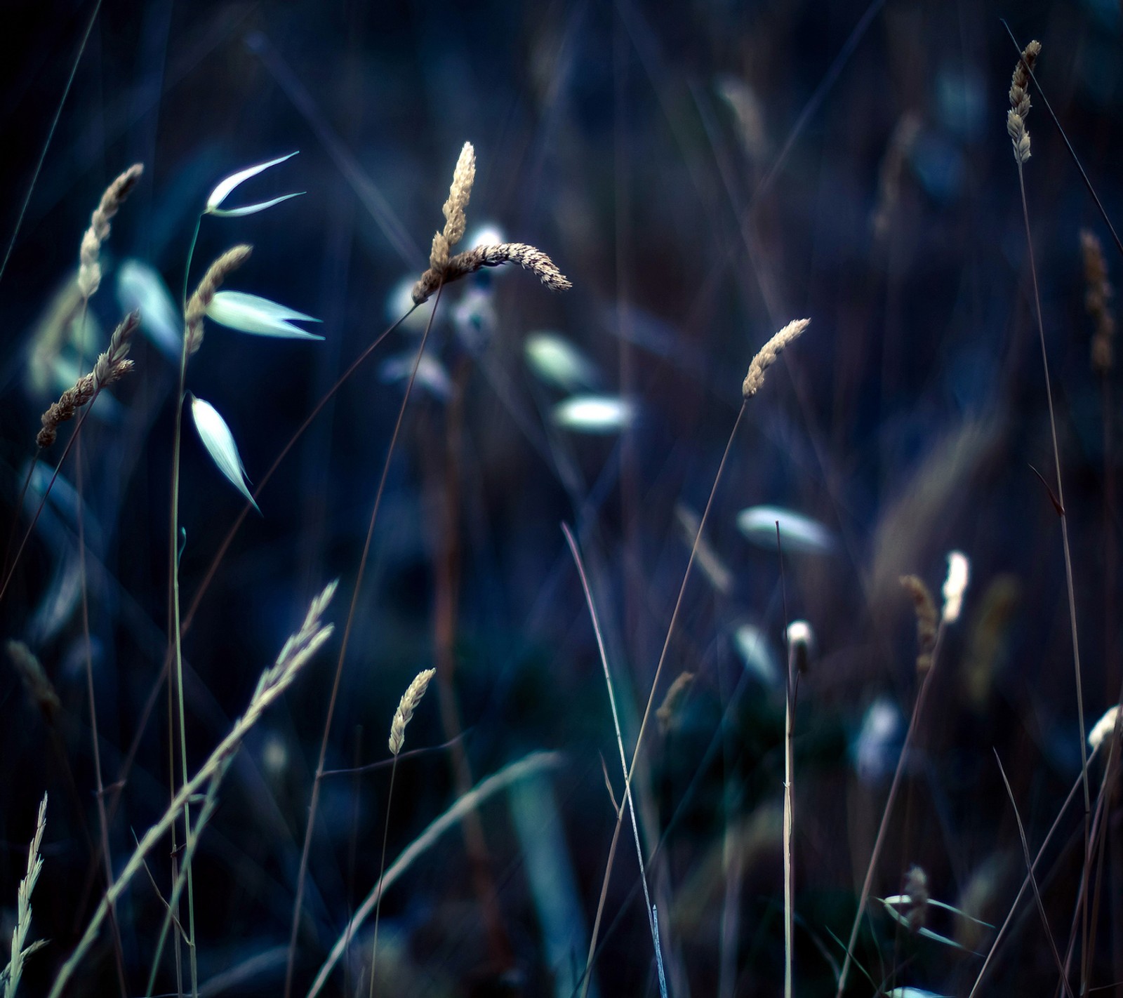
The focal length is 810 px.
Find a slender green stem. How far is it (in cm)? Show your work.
Pixel: (1068, 570)
Edge pixels: (1018, 166), (1085, 986)
Size in pixels = sqrt((1085 - 1018)^2 + (986 - 166)^2) = 823 px
Real size: about 15.3 cm
Distance from the camera = focal length * real size / size in pixels = 810 * 15.3 / 823 = 15.1 cm
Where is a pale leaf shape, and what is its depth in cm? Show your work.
Pixel: (220, 445)
Edge pixels: (194, 396), (258, 512)
Size in pixels = sqrt((258 - 194)^2 + (512 - 396)^2) = 132 px
Real size: about 2.6 cm
Distance from the camera = focal length * real size / size in pixels = 810 * 2.6 / 132 = 16.0 cm
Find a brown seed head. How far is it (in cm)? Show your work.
Pixel: (492, 260)
Edge pixels: (421, 275), (553, 260)
Size in pixels = sqrt((553 - 421)^2 + (275 - 260)^2) = 133 px
Real size: about 2.1 cm
Distance from the camera = focal length * real size / size in pixels = 810 * 2.1 / 133 = 12.8 cm
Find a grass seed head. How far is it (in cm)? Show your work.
Pixel: (91, 381)
Edge pixels: (37, 443), (140, 314)
Size in pixels = sqrt((140 - 37)^2 + (443 - 314)^2) = 165 px
Real size: about 2.9 cm
Distance from the camera = focal length * real size / size in pixels = 810 * 2.9 / 165 = 14.2 cm
